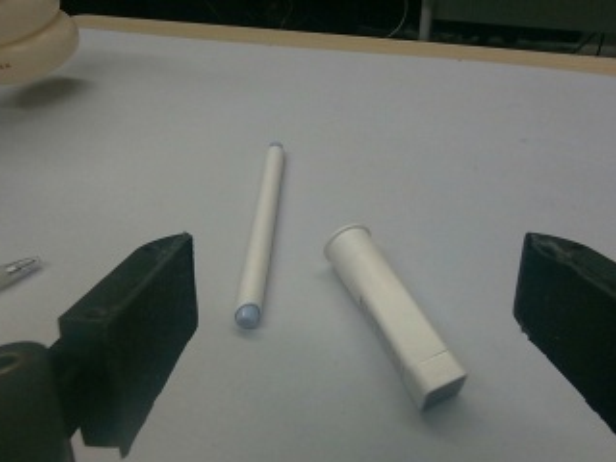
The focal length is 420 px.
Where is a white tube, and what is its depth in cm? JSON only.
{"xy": [432, 372], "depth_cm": 15.3}
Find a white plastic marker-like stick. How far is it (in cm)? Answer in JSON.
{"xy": [256, 264], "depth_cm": 21.3}
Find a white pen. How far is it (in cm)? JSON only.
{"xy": [0, 276], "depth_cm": 22.7}
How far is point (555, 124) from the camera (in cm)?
29.8
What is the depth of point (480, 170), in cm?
26.8
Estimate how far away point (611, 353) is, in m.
0.072
